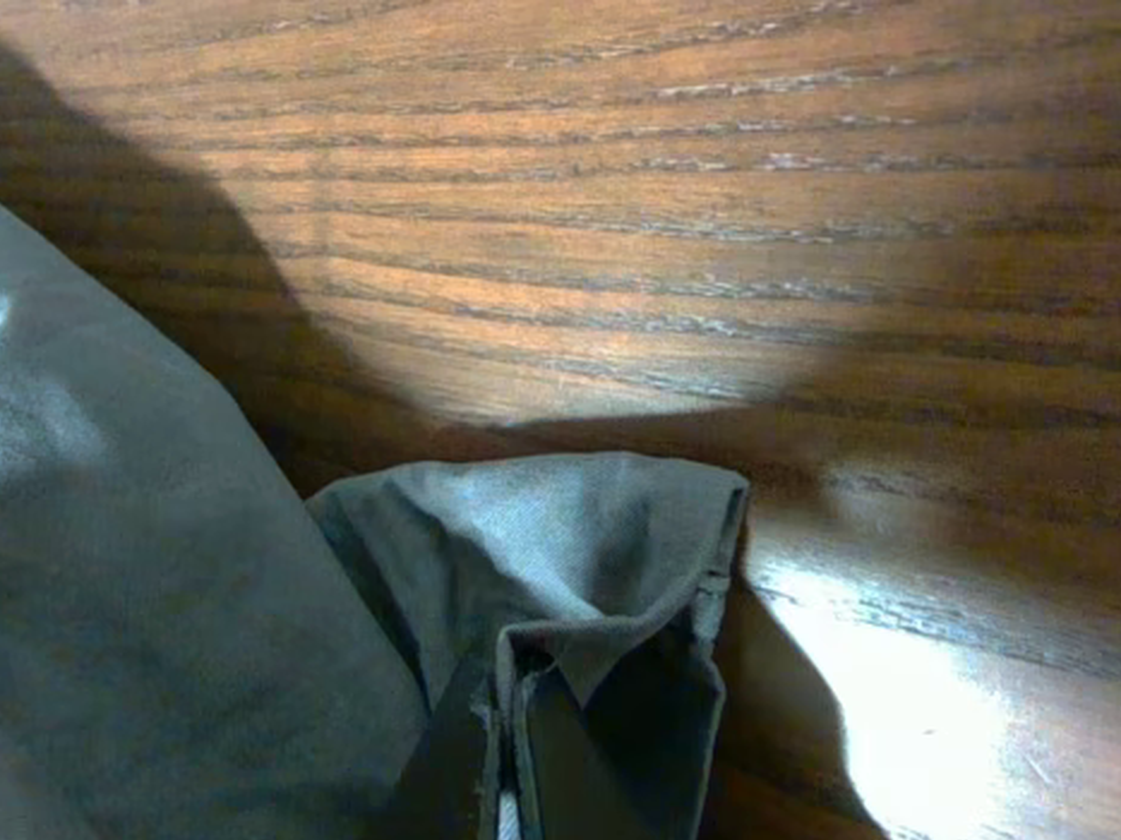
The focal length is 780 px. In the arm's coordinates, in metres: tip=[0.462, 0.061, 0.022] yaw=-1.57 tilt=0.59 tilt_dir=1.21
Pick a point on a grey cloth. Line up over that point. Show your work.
Grey cloth: at (109, 656)
Where the gripper would land: (578, 641)
Gap right in the picture ≈ -0.068 m
Gap up in the picture ≈ -0.008 m
Picture right, in the arm's axes = (cos(yaw), sin(yaw)) = (cos(-1.57), sin(-1.57)) = (0.001, -1.000)
Picture up, in the arm's axes = (-sin(yaw), cos(yaw)) = (1.000, 0.001)
Move = gap right × picture right + gap up × picture up = -0.068 × (0.001, -1.000) + (-0.008) × (1.000, 0.001) = (-0.008, 0.068) m
New position = tip + move = (0.462, 0.061) + (-0.008, 0.068) = (0.454, 0.129) m
Distance to move = √((-0.008)² + 0.068²) = 0.068 m
Lined up already (within 0.02 m)? 0.068 ≥ 0.02, so no
